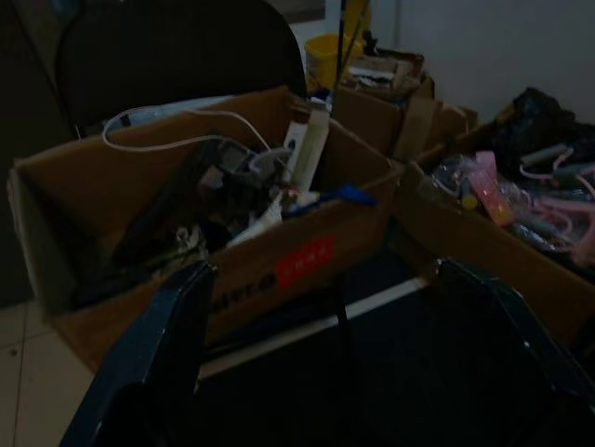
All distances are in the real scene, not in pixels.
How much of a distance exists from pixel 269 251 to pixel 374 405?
1.856 feet

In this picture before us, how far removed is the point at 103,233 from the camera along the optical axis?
0.66 metres

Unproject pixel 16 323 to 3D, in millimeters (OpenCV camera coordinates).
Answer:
(-763, 273, 1009)

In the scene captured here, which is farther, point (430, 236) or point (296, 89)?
point (430, 236)

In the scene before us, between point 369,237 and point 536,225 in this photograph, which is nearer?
point 369,237

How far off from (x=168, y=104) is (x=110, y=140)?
0.13 meters

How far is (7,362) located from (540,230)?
4.130 ft

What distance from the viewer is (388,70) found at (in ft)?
4.02

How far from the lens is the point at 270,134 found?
705 mm

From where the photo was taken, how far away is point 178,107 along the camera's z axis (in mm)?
650

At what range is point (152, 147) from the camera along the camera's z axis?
60.7 cm

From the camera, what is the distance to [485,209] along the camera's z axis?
2.549 feet

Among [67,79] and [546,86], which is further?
[546,86]

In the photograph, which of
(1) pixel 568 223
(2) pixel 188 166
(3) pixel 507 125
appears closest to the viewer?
(2) pixel 188 166

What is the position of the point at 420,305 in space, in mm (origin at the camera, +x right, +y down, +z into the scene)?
(319, 223, 1003)

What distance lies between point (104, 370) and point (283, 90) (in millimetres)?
670

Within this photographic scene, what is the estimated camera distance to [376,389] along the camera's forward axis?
0.85 m

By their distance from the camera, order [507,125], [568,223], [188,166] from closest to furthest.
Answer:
[188,166]
[568,223]
[507,125]

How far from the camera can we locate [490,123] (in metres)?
1.01

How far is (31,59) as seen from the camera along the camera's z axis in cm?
74.2

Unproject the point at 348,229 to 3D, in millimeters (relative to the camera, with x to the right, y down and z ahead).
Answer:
(66, 10, 525)

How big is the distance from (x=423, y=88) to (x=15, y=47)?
110.1 cm

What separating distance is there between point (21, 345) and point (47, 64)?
2.279 ft
